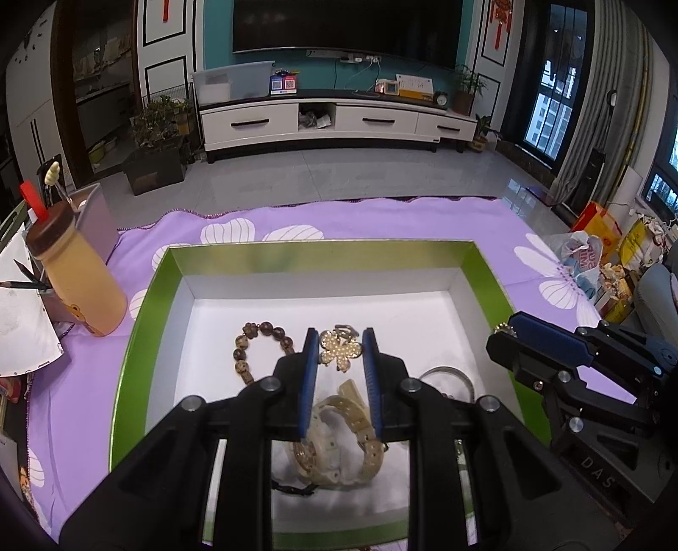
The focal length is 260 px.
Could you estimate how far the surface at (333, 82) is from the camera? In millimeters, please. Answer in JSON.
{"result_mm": 1537}
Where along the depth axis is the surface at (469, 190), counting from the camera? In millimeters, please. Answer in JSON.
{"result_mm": 1469}
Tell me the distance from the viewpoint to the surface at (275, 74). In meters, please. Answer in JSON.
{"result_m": 1.269}
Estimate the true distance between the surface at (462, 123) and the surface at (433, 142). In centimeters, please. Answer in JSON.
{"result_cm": 31.6}
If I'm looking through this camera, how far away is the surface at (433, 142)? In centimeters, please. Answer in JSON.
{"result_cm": 176.8}
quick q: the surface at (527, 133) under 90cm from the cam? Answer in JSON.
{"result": false}
